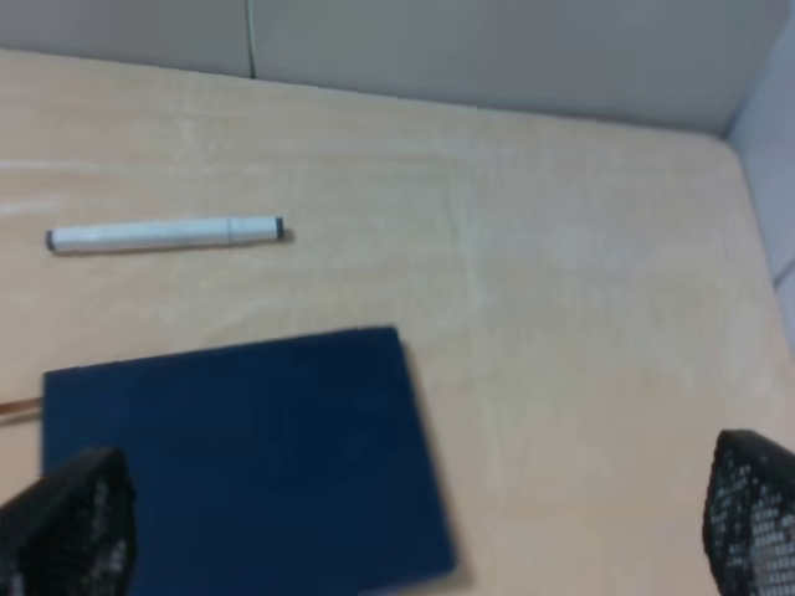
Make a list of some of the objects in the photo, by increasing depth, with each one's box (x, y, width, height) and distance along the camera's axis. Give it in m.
1. dark blue notebook: [43, 328, 410, 268], 0.419 m
2. thin brown stick: [0, 397, 42, 19], 0.424 m
3. white marker pen: [46, 217, 238, 36], 0.500 m

